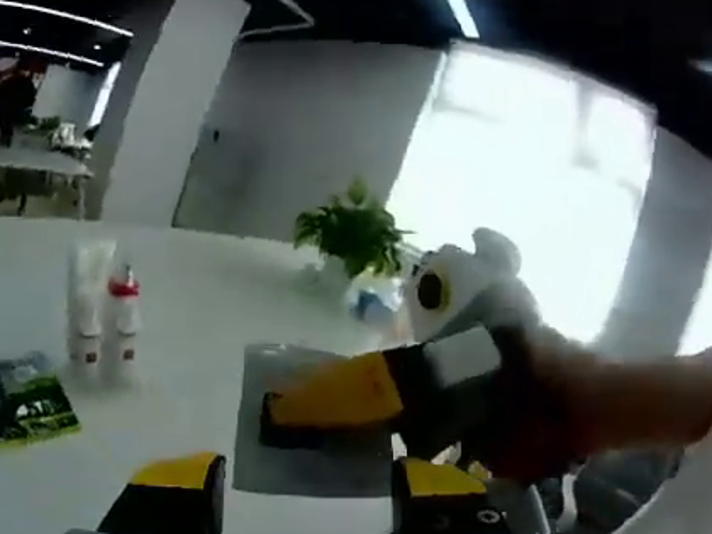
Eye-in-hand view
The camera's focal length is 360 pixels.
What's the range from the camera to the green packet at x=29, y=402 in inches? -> 10.0 inches
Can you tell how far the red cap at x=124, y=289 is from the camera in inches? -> 14.5 inches
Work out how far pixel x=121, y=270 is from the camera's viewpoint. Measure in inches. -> 14.4 inches
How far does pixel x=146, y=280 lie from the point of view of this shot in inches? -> 27.9 inches
